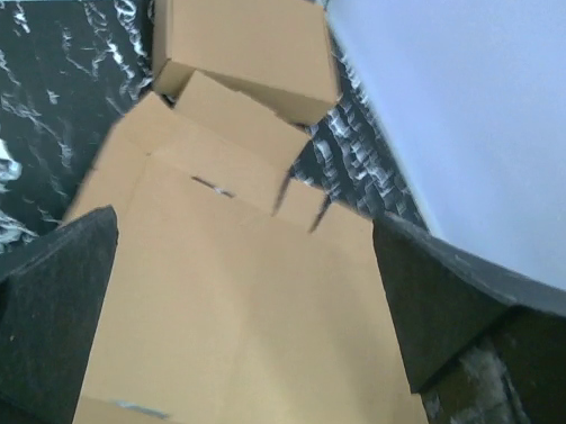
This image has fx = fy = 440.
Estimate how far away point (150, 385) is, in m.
0.430
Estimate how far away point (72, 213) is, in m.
0.438
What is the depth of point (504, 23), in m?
0.636
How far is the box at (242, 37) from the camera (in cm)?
63.2
